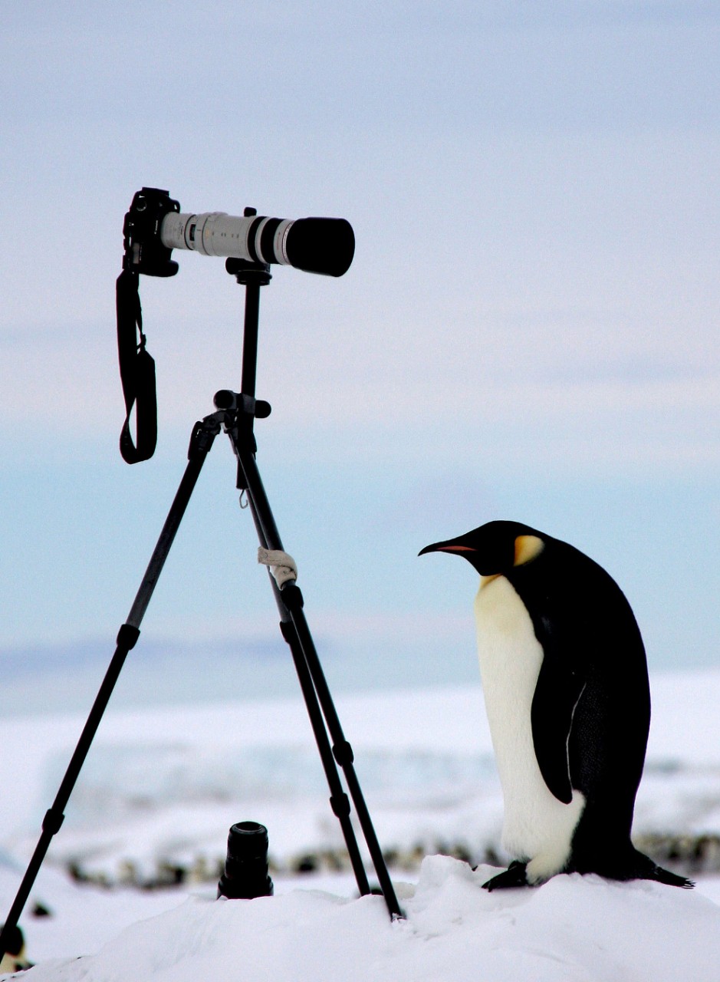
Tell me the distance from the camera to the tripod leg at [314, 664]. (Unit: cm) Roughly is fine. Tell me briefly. About 309 centimetres.
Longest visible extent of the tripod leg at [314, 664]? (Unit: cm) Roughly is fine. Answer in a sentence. I make the tripod leg at [314, 664] about 93 centimetres.
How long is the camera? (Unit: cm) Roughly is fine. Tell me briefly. Estimated 44 centimetres.
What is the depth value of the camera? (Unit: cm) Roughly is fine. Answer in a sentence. That's 320 centimetres.
